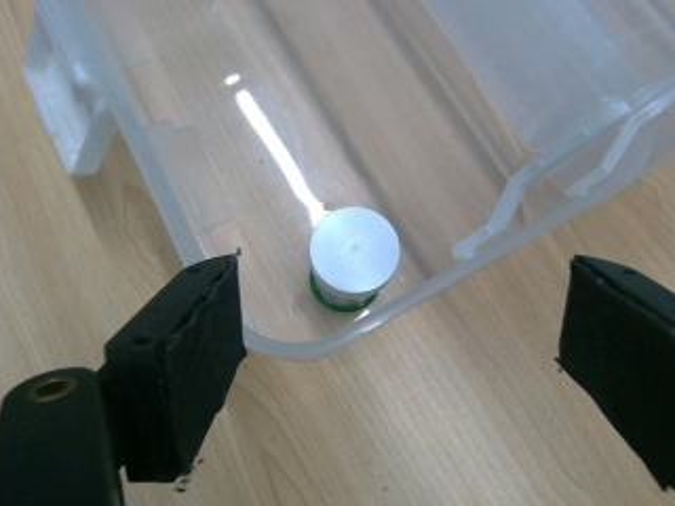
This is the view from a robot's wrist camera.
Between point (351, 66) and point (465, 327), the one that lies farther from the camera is point (351, 66).
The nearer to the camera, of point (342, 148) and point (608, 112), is point (608, 112).
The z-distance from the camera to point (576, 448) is 234 millimeters.
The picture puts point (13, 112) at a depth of 276 millimeters.
